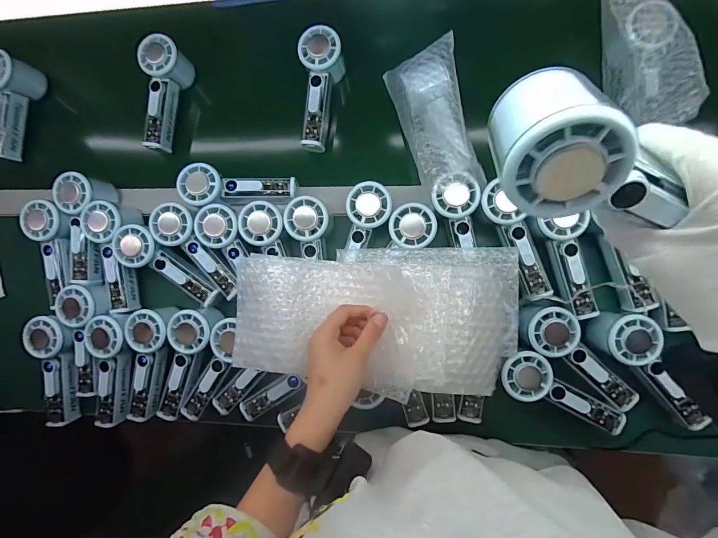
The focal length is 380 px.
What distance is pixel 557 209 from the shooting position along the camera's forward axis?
0.635ft

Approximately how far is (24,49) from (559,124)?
2.497 ft

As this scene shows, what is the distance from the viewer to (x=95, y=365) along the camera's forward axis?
0.521 metres

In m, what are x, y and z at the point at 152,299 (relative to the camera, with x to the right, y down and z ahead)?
(-0.301, 0.044, 0.550)

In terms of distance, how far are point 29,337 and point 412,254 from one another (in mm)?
522

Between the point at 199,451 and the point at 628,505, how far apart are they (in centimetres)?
90.5

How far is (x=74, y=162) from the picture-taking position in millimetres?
677

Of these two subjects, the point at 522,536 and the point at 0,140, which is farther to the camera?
the point at 0,140

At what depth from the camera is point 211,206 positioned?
0.491 m

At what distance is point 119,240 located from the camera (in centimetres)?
50.6

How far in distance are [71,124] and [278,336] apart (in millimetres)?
580

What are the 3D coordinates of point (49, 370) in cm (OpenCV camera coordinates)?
(-42.5, 14.0, 51.8)

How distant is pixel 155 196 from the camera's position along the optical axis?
628 millimetres

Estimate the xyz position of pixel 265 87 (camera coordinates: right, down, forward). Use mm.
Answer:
(-189, -367, 763)

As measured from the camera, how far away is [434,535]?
17.4cm

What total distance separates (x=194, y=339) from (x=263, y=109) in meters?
0.509

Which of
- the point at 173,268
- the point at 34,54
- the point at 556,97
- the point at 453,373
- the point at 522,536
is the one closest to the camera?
the point at 522,536

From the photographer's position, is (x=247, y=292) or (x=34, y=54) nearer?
(x=247, y=292)

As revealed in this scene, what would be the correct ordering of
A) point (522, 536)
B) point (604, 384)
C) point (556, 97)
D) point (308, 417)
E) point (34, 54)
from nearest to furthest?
point (522, 536), point (556, 97), point (308, 417), point (604, 384), point (34, 54)

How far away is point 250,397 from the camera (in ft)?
1.639

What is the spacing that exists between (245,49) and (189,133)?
22.3 centimetres

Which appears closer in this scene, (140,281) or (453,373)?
(453,373)

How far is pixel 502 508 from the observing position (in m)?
0.192
